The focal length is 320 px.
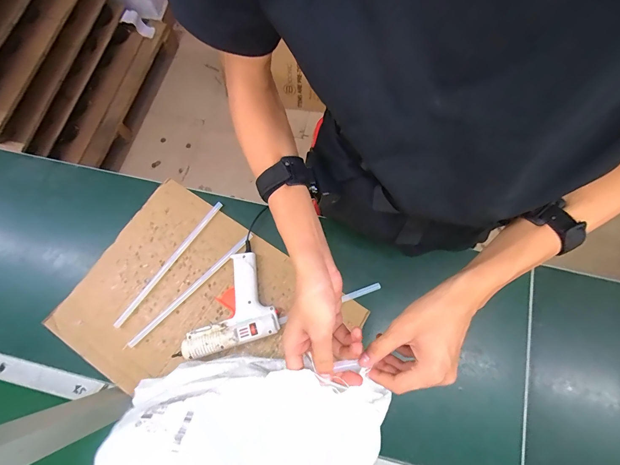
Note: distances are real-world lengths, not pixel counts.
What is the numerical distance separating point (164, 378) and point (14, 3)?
138.0 centimetres

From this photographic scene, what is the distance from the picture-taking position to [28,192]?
25.76 inches

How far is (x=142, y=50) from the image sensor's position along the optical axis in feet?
4.88

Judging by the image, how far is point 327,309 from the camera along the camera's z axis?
0.33 meters

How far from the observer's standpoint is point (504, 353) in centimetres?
59.0

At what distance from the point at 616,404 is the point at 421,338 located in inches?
20.70

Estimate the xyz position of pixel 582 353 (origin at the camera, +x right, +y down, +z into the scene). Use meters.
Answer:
(0.496, 0.221, 0.578)

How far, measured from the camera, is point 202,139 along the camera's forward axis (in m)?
1.53

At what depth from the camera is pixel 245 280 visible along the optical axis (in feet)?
1.95

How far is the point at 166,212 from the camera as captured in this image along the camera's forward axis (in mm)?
656

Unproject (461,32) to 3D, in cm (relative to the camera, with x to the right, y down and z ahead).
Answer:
(9.6, -12.7, 20.2)

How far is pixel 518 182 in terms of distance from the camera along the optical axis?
0.901 feet

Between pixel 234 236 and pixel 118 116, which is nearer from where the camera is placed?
pixel 234 236

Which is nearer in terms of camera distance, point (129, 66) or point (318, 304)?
point (318, 304)

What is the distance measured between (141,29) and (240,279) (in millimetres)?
1500

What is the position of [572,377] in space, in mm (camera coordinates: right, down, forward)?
(469, 259, 569)

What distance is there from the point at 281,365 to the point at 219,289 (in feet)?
0.83

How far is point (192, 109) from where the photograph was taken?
1.60 meters

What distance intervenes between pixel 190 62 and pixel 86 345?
1.51 metres

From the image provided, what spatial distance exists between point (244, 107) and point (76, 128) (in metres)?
1.34

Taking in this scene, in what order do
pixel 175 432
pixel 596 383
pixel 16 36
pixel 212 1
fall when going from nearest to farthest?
1. pixel 212 1
2. pixel 175 432
3. pixel 596 383
4. pixel 16 36

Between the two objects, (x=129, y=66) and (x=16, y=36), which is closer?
(x=16, y=36)

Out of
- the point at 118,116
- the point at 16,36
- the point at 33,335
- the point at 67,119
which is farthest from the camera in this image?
the point at 118,116
